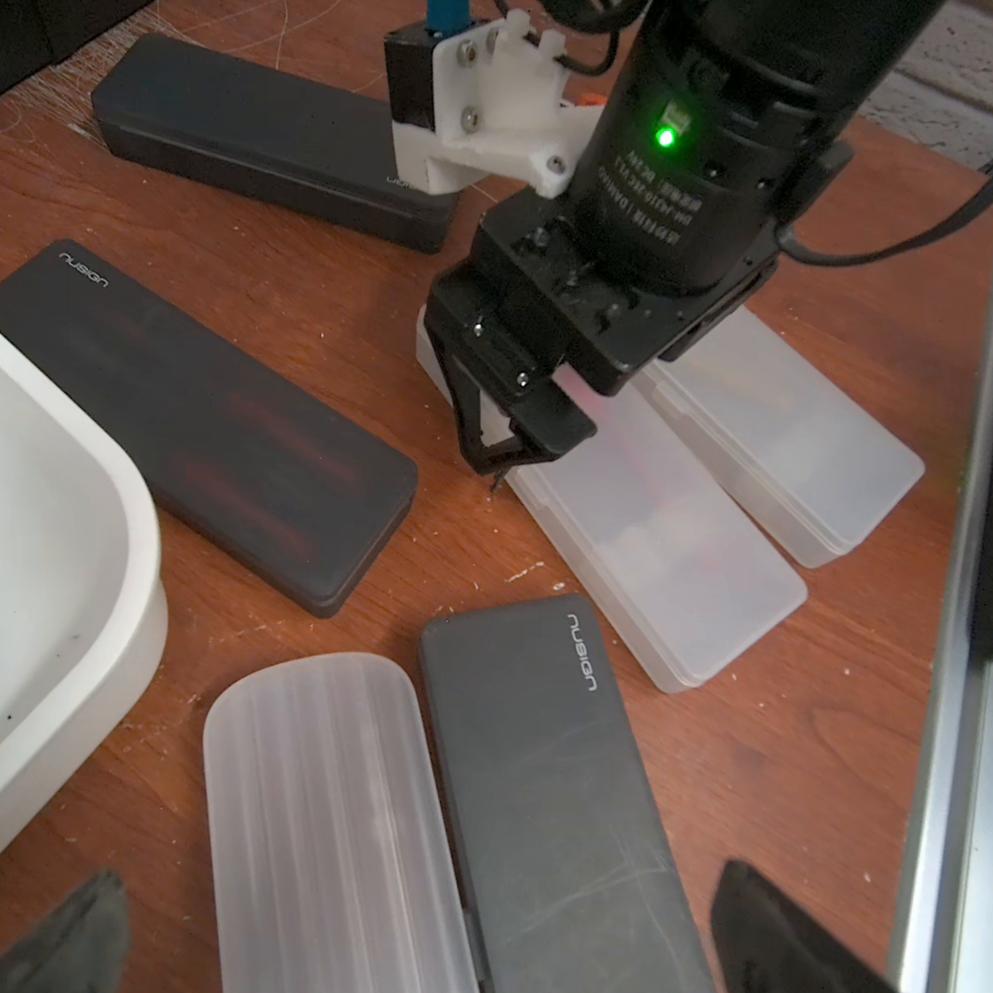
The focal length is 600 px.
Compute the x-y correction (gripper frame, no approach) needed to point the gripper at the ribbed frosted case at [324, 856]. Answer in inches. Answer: left 1.3, down 3.3
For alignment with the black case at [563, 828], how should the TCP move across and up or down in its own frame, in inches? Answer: right 1.8, down 3.1
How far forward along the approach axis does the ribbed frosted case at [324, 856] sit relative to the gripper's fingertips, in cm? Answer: 6.9
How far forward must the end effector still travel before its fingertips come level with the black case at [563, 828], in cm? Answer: 7.3
